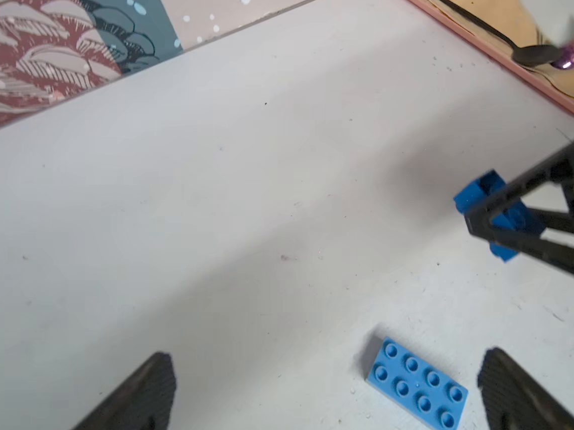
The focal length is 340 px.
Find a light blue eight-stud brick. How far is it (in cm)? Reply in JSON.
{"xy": [417, 386], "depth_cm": 23.2}
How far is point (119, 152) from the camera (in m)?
0.367
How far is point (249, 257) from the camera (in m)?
0.303
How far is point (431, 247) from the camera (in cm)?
30.3
